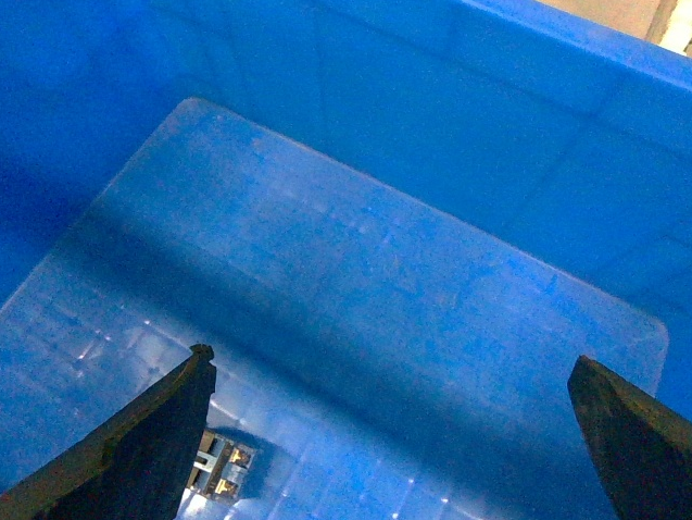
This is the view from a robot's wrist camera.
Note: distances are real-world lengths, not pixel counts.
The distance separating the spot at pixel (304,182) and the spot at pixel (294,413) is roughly 16.3 cm.
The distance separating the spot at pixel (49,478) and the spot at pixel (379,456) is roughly 21.9 cm.
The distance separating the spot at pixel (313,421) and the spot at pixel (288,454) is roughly 2.3 cm.
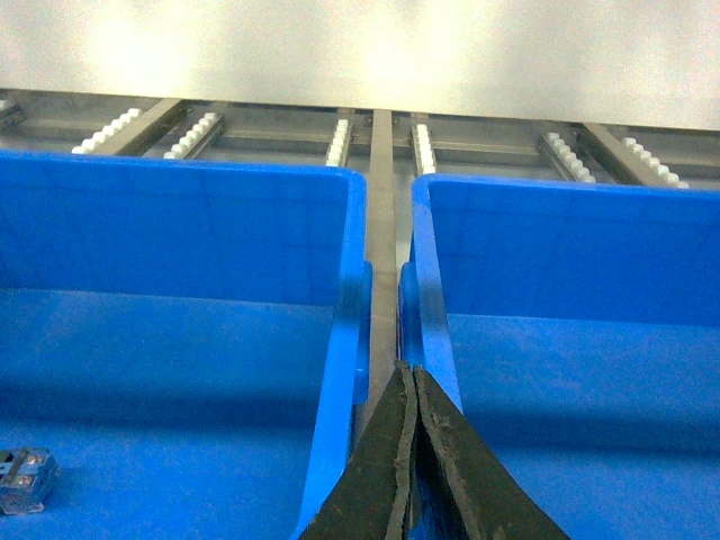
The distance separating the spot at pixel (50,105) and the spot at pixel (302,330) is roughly 96.2 cm.
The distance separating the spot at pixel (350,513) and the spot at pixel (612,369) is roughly 45.8 cm.
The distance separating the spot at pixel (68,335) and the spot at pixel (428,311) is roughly 37.7 cm.
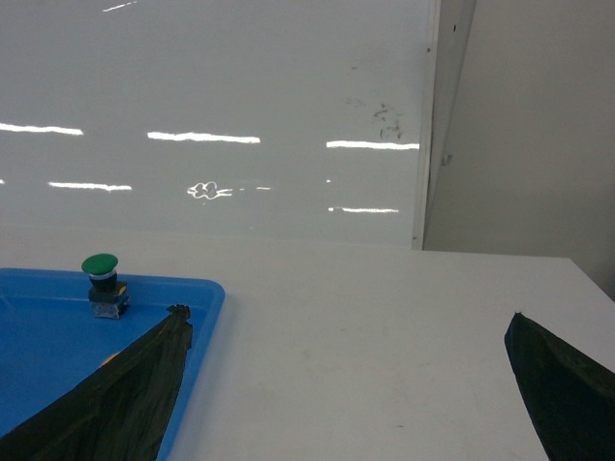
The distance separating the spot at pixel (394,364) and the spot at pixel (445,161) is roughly 38.3 cm.
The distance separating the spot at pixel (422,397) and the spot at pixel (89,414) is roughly 39.6 cm.
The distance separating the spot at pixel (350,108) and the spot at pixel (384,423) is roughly 48.3 cm.
